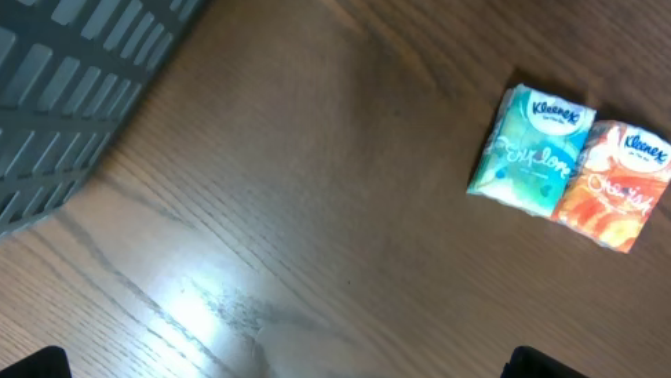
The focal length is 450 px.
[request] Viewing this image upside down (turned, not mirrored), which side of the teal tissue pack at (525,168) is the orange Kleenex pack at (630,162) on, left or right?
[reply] left
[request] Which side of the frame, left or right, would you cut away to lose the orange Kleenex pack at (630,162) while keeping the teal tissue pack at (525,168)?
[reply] right
